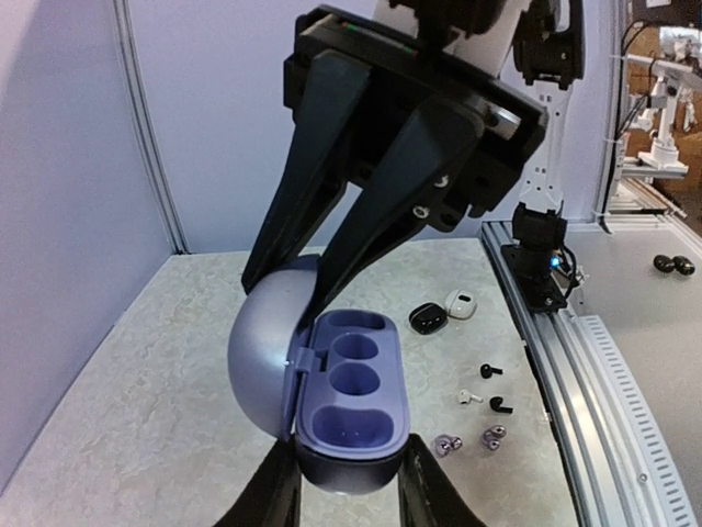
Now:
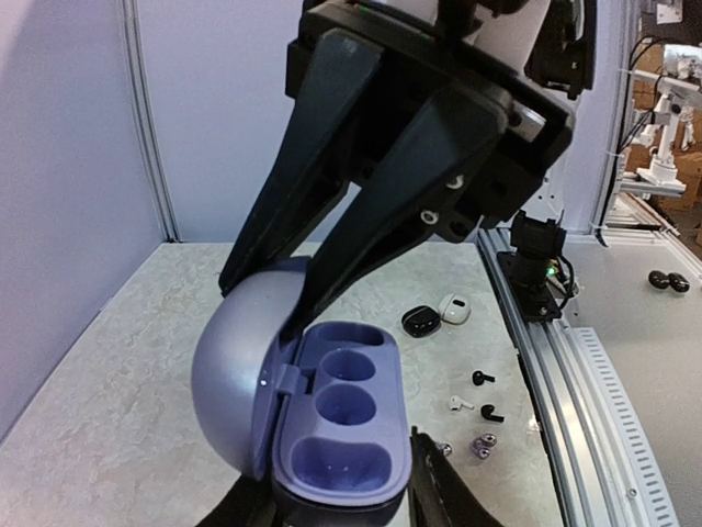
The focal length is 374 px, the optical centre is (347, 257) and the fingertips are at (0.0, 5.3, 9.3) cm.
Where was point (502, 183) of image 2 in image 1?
[486, 178]
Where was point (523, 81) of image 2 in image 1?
[498, 85]
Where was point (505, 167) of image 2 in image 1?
[487, 163]
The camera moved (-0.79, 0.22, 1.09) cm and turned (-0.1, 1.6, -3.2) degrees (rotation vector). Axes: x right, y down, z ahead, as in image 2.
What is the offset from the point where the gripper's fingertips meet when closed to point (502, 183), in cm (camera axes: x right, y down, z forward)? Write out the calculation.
In image 1: (486, 178)
Lens distortion: too large to triangulate
Depth by eye ≈ 11.7 cm
Right of the camera ≈ 5.2 cm
Down from the camera ≈ -2.5 cm
From the fingertips = (right, down, depth) - fingertips = (5.2, -2.5, 11.7) - (0.0, 5.3, 9.3) = (5.2, -7.8, 2.4) cm
Between the fingers? no
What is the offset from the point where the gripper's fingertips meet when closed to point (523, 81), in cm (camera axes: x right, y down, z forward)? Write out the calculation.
In image 1: (498, 85)
Lens distortion: too large to triangulate
Depth by eye ≈ 9.8 cm
Right of the camera ≈ 5.4 cm
Down from the camera ≈ -5.5 cm
From the fingertips = (right, down, depth) - fingertips = (5.4, -5.5, 9.8) - (0.0, 5.3, 9.3) = (5.4, -10.8, 0.5) cm
Between the fingers? no
